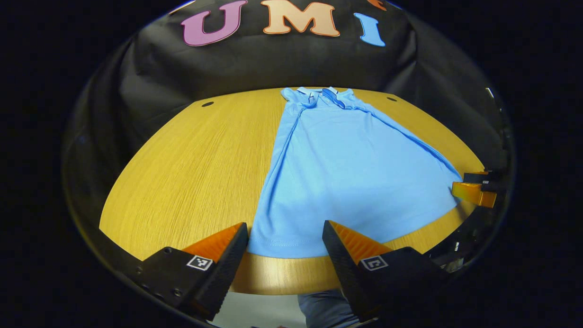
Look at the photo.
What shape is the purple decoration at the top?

A letter U

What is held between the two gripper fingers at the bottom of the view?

Nothing, they are open

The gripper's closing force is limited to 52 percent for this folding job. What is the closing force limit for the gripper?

52 percent

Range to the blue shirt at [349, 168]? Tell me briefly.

Depth: 20.6 cm.

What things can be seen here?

Blue shirt, wooden table, colourful letters, black cloth, gripper fingers

